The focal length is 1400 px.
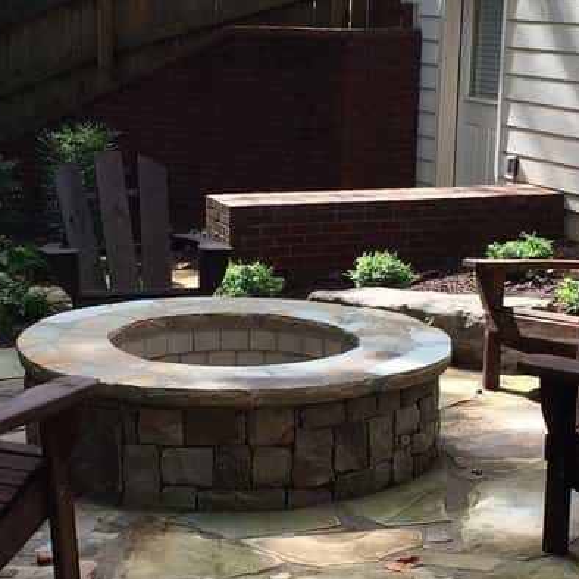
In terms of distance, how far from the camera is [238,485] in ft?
16.3

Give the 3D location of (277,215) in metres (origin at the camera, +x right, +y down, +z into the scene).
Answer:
(-0.08, -0.46, 8.71)

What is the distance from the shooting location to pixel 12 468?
418cm

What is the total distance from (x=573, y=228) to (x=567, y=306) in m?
1.98

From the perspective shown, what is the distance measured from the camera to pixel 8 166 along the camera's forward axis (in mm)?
11054

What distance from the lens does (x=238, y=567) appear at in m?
4.39

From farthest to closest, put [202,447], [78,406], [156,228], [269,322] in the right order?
1. [156,228]
2. [269,322]
3. [202,447]
4. [78,406]

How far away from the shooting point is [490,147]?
10.8m

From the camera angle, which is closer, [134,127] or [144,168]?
[144,168]

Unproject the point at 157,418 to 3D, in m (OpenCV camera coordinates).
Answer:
(-0.46, 0.45, 4.90)

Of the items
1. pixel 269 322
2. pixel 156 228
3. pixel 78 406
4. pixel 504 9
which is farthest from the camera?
pixel 504 9

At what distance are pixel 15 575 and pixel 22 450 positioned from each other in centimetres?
39

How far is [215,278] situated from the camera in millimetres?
7545

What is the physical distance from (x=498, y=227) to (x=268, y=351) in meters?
3.55

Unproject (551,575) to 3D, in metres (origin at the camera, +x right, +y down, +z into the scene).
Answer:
(0.81, 0.88, 4.30)

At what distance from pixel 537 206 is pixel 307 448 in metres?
4.96

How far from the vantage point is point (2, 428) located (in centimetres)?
372

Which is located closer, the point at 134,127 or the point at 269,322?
the point at 269,322

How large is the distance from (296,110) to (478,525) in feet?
22.8

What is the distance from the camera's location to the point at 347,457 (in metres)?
5.11

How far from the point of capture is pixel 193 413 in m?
4.89

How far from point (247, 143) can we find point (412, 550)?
7245 millimetres

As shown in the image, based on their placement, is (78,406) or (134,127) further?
(134,127)
